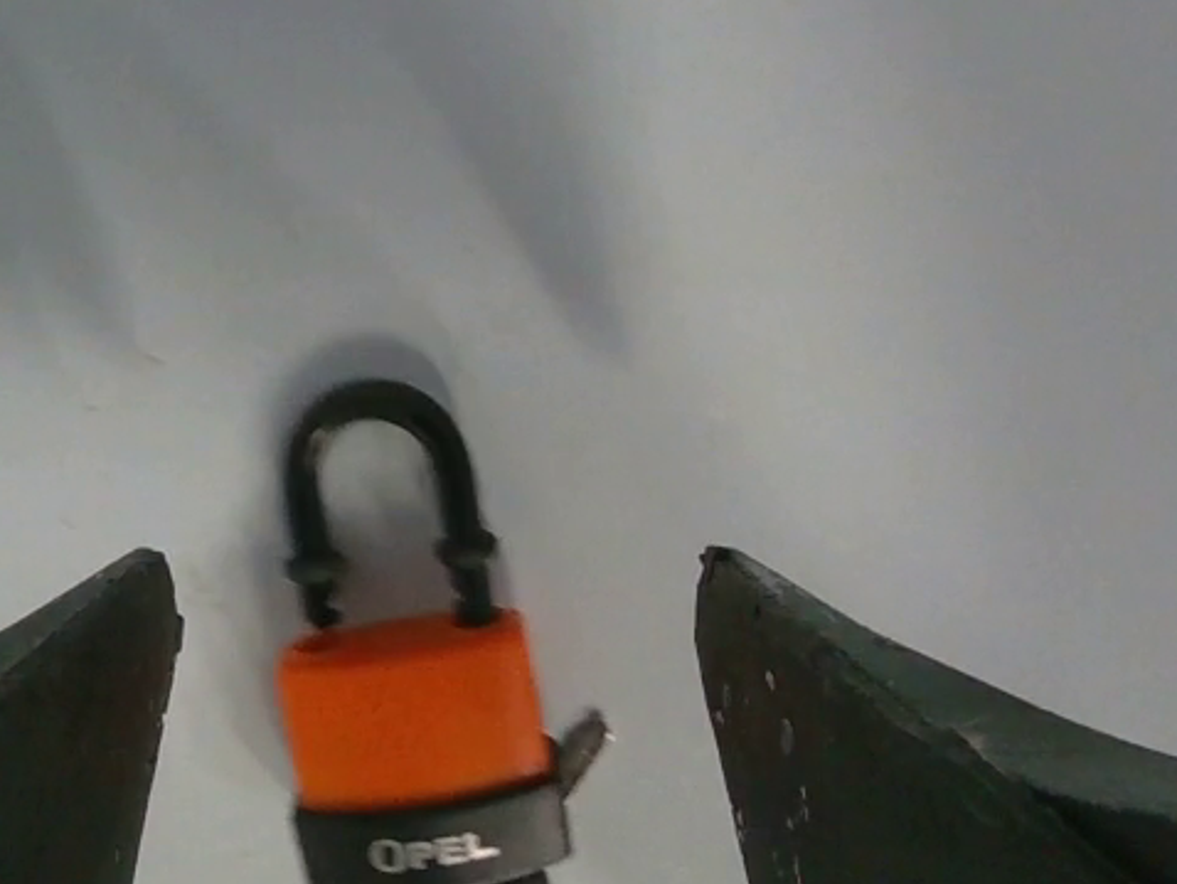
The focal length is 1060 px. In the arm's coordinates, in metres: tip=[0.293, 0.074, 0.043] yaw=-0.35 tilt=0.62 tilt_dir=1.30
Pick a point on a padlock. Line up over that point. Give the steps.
Padlock: pixel (427, 813)
Spot straight below the gripper: (444, 521)
Gap right in the picture ≈ -0.002 m
Gap up in the picture ≈ -0.044 m
Picture right, in the arm's axes = (cos(yaw), sin(yaw)) = (cos(-0.35), sin(-0.35)) = (0.939, -0.343)
Picture up, in the arm's axes = (-sin(yaw), cos(yaw)) = (0.343, 0.939)
Move = gap right × picture right + gap up × picture up = -0.002 × (0.939, -0.343) + (-0.044) × (0.343, 0.939) = (-0.017, -0.041) m
Goal = tip + move = (0.293, 0.074) + (-0.017, -0.041) = (0.276, 0.033) m
Length of the move = √((-0.017)² + (-0.041)²) = 0.044 m
Lined up to begin with (within 0.02 m)? 0.044 ≥ 0.02, so no
